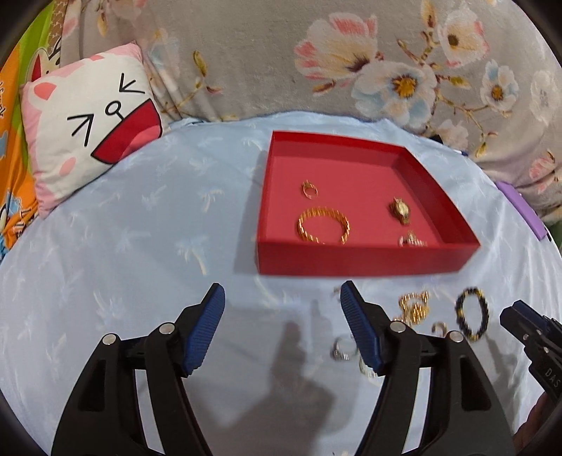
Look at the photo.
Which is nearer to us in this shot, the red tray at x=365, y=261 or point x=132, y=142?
That would be the red tray at x=365, y=261.

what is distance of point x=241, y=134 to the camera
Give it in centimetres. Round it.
39 cm.

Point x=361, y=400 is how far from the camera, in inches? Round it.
The depth is 4 in.

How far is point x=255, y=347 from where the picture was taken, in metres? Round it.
About 0.14 m.

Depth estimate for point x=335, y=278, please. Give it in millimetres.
192 mm, roughly.

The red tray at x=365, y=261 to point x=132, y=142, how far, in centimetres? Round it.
Around 47 cm.

